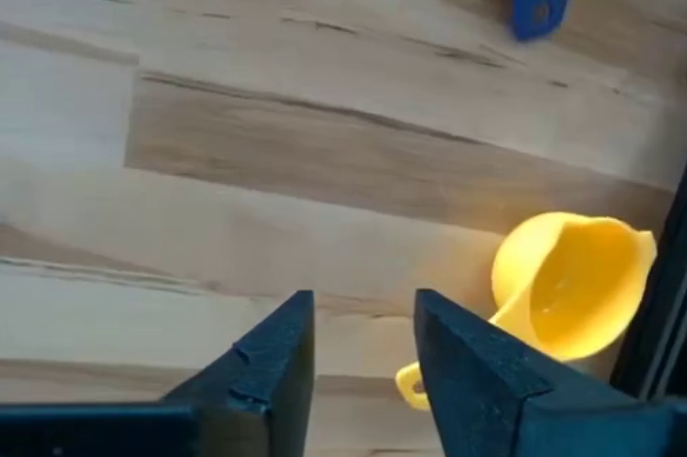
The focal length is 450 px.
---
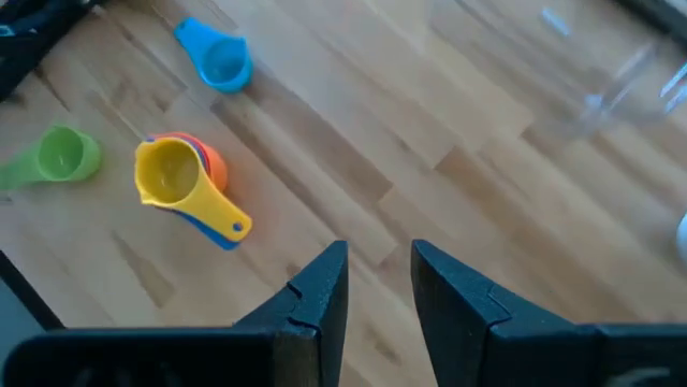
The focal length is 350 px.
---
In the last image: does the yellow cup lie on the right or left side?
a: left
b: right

a

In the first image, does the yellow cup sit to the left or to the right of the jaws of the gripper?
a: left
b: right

b

